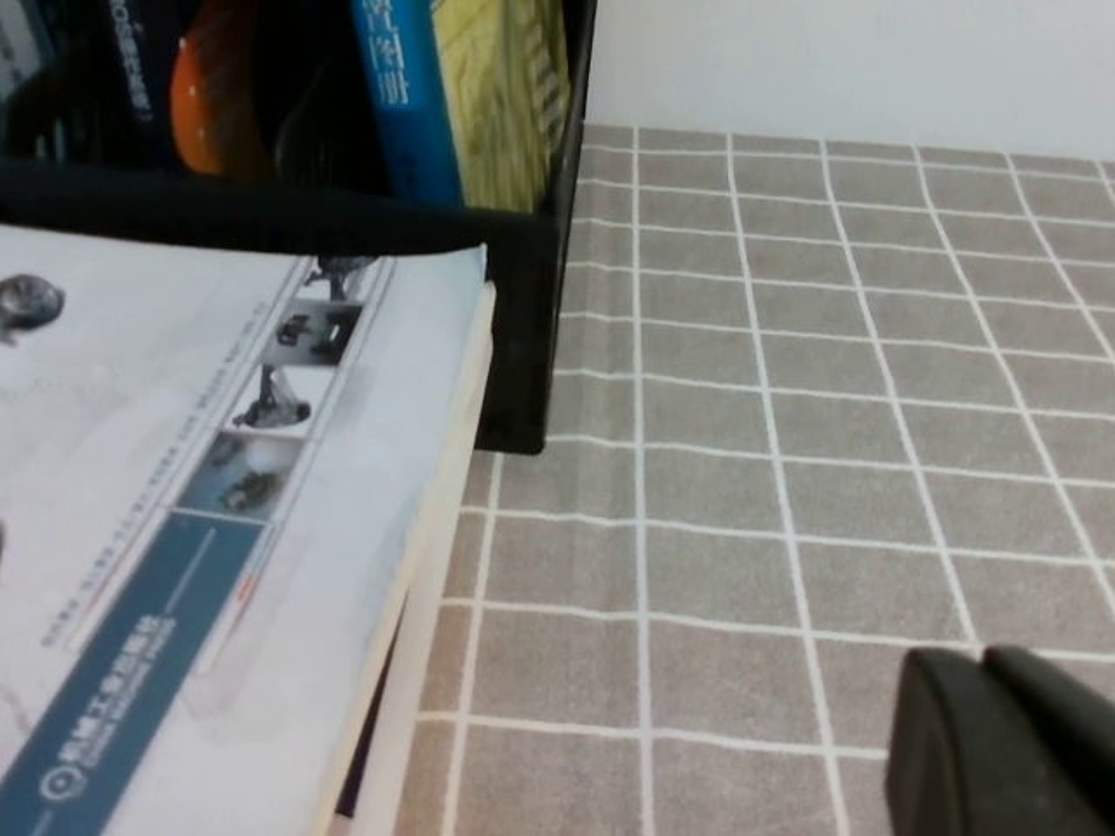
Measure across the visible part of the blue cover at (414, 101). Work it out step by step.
Actual size ≈ 2.4 cm
Opposite edges: (375, 108), (445, 97)
Apparent size = sqrt((445 - 375)^2 + (108 - 97)^2) = 71 px
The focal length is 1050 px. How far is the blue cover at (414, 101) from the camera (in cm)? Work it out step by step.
Depth = focal length * actual size / apparent size = 1050 * 2.4 / 71 = 35.5 cm
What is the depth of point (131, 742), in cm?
19.3
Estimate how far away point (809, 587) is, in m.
0.332
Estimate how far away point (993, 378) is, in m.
0.424
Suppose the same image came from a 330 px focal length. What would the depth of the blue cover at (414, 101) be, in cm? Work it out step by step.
Depth = focal length * actual size / apparent size = 330 * 2.4 / 71 = 11.2 cm
